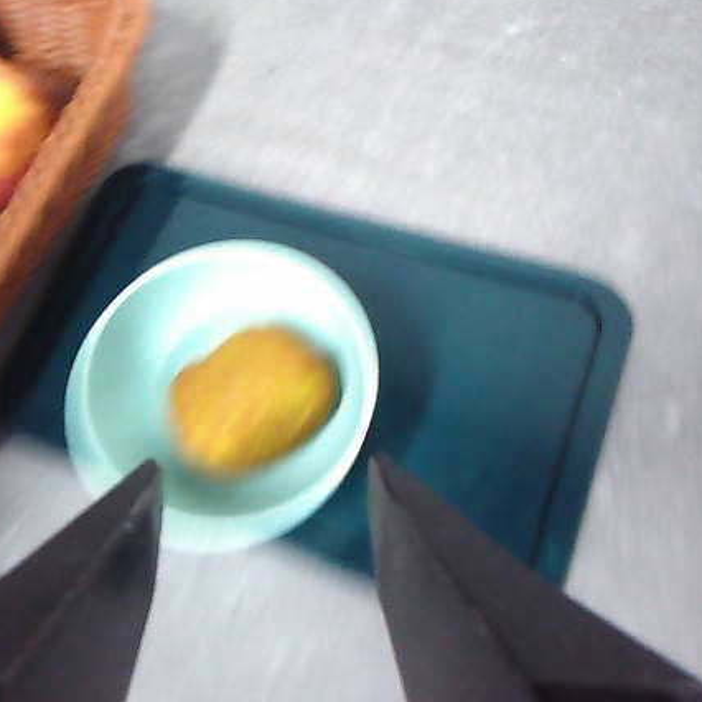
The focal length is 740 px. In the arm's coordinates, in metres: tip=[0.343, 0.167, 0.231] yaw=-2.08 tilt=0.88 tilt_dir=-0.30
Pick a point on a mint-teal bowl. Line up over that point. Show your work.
Mint-teal bowl: at (116, 407)
Going straight down, the gripper lands at: (385, 609)
Gap right in the picture ≈ -0.102 m
Gap up in the picture ≈ 0.074 m
Picture right, in the arm's axes = (cos(yaw), sin(yaw)) = (cos(-2.08), sin(-2.08)) = (-0.487, -0.873)
Picture up, in the arm's axes = (-sin(yaw), cos(yaw)) = (0.873, -0.487)
Move = gap right × picture right + gap up × picture up = -0.102 × (-0.487, -0.873) + 0.074 × (0.873, -0.487) = (0.114, 0.053) m
Goal = tip + move = (0.343, 0.167) + (0.114, 0.053) = (0.457, 0.220) m
Length of the move = √(0.114² + 0.053²) = 0.126 m
Lined up before moving (within 0.02 m)? 0.126 ≥ 0.02, so no
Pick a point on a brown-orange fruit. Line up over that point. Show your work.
Brown-orange fruit: at (252, 401)
Going straight down, the gripper lands at: (385, 609)
Gap right in the picture ≈ -0.042 m
Gap up in the picture ≈ 0.071 m
Picture right, in the arm's axes = (cos(yaw), sin(yaw)) = (cos(-2.08), sin(-2.08)) = (-0.487, -0.873)
Picture up, in the arm's axes = (-sin(yaw), cos(yaw)) = (0.873, -0.487)
Move = gap right × picture right + gap up × picture up = -0.042 × (-0.487, -0.873) + 0.071 × (0.873, -0.487) = (0.082, 0.002) m
Goal = tip + move = (0.343, 0.167) + (0.082, 0.002) = (0.425, 0.169) m
Length of the move = √(0.082² + 0.002²) = 0.082 m
Lined up before moving (within 0.02 m)? 0.082 ≥ 0.02, so no
